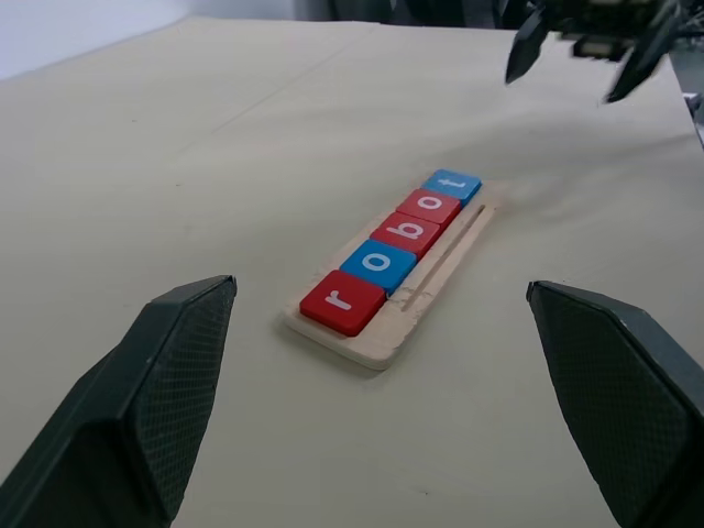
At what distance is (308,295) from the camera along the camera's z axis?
188 mm

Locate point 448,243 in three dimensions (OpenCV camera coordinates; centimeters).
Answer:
(5.0, -1.2, 22.7)

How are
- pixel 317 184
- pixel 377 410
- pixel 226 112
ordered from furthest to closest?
pixel 226 112 > pixel 317 184 > pixel 377 410

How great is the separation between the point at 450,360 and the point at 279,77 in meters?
0.419

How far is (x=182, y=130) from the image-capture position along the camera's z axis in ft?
1.269

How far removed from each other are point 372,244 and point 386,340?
6.2cm

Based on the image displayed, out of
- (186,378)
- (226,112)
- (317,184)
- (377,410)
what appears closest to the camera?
(186,378)

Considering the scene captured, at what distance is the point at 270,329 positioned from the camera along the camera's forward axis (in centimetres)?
20.7

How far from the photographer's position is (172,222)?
270 millimetres

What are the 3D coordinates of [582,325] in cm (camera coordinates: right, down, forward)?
(4.3, 1.1, 8.1)

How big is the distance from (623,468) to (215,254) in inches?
8.51

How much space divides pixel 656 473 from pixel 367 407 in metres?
0.124

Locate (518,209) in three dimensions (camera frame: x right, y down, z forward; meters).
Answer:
(0.105, -0.035, 0.272)

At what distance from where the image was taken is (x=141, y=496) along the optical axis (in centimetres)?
6.2

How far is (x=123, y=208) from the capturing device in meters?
0.289

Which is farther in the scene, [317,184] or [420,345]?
[317,184]

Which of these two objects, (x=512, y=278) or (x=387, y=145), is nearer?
(x=512, y=278)

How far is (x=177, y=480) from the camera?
0.069m

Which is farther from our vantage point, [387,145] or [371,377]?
[387,145]

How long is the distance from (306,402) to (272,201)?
0.151 meters

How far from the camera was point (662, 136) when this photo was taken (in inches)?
12.76

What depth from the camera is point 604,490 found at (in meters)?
0.072
